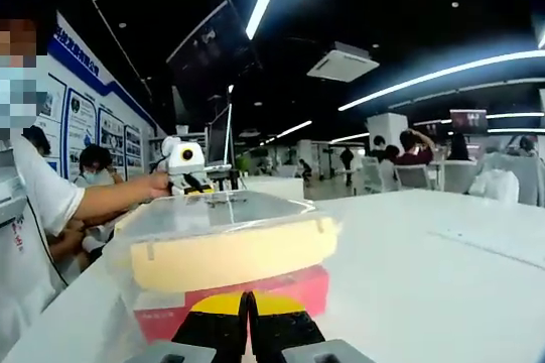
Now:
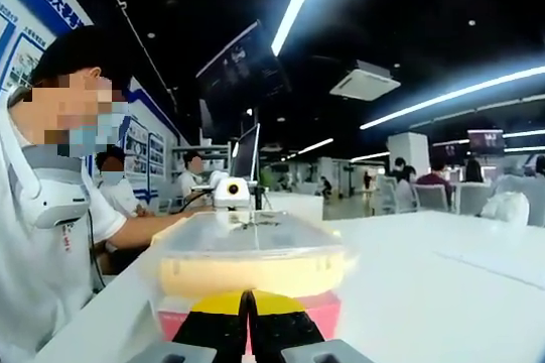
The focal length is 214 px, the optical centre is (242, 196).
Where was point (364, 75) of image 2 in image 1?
[342, 56]
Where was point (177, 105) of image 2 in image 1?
[152, 95]
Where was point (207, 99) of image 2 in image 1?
[178, 84]
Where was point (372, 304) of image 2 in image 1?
[366, 296]
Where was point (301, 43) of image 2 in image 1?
[276, 26]
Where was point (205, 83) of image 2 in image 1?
[175, 68]
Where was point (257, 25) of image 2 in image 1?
[227, 4]
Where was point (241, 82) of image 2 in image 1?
[212, 63]
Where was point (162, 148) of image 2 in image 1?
[139, 140]
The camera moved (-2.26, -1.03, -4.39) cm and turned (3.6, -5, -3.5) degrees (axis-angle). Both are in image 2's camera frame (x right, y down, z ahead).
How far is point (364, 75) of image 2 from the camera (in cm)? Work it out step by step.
Match in image 1: (342, 56)
Lens distortion: too large to triangulate
Estimated depth ≈ 252.7 cm
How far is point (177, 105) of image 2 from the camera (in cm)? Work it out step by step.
Match in image 1: (152, 95)
Lens distortion: too large to triangulate
Estimated depth ≈ 445.8 cm
